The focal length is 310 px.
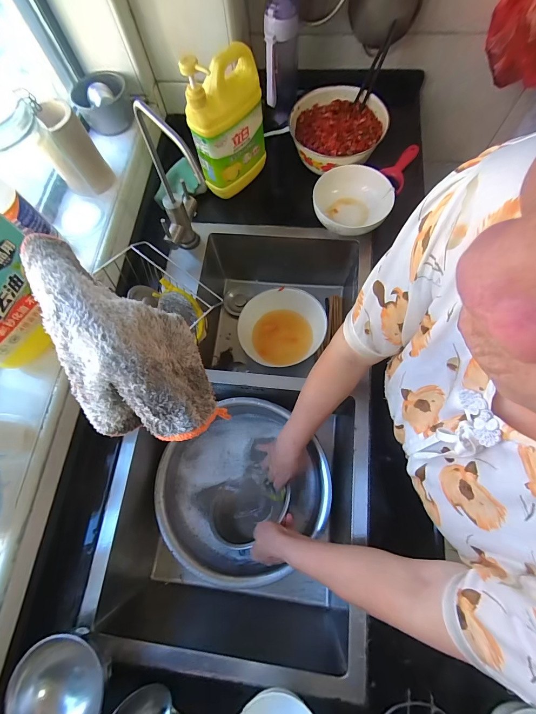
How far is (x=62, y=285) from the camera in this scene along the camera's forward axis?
0.742ft

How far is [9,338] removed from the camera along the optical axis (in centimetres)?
43.4

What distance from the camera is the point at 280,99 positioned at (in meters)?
0.814

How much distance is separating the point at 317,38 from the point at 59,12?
522 mm

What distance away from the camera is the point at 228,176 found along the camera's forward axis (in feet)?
2.065

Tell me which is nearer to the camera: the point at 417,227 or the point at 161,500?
the point at 417,227

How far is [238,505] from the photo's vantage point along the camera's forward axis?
0.662 m

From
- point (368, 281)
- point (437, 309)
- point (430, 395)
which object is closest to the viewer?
point (437, 309)

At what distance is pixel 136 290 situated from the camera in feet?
1.855

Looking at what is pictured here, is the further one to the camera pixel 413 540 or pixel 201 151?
pixel 201 151

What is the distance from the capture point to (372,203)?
0.626 meters

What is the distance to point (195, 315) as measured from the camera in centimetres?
52.5

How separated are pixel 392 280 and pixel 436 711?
515 mm

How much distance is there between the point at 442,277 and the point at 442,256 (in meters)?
0.017

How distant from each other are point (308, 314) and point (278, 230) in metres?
0.203

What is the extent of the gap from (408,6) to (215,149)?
1.582 feet

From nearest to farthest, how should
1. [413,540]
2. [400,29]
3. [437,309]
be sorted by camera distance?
[437,309], [413,540], [400,29]

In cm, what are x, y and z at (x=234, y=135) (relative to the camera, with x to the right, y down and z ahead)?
(-6.2, -41.0, 56.9)

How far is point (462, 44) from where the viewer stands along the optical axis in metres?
0.704

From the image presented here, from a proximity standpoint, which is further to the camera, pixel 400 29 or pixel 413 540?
pixel 400 29

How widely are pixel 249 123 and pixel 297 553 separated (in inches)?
29.22

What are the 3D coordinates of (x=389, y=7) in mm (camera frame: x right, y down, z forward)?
(238, -684, 602)

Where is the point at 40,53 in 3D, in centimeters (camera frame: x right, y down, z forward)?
(-45.7, -60.9, 61.7)
